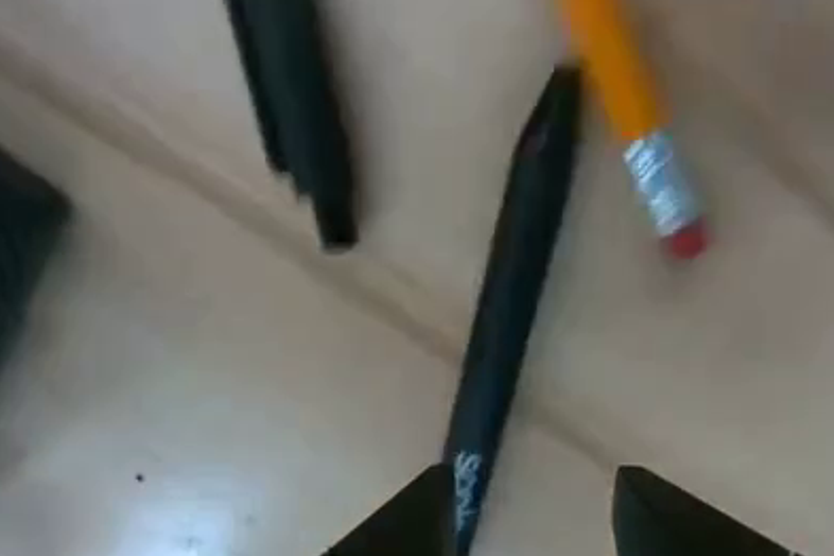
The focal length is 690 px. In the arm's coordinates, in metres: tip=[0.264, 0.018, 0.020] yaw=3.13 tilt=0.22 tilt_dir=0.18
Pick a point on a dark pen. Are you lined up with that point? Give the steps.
Dark pen: at (504, 370)
Spot straight below the gripper: (554, 433)
Offset right in the image ~ -0.009 m
Offset up in the image ~ 0.014 m
Image right, in the arm's axes = (cos(yaw), sin(yaw)) = (cos(3.13), sin(3.13)) = (-1.000, 0.012)
Image up, in the arm's axes = (-sin(yaw), cos(yaw)) = (-0.012, -1.000)
Move = offset right * image right + offset up * image up = -0.009 * (-1.000, 0.012) + 0.014 * (-0.012, -1.000) = (0.009, -0.014) m
Goal = tip + move = (0.264, 0.018) + (0.009, -0.014) = (0.273, 0.004) m
Distance to move = sqrt(0.009**2 + (-0.014)**2) = 0.017 m
Lined up (within 0.02 m)? 0.017 < 0.02, so yes
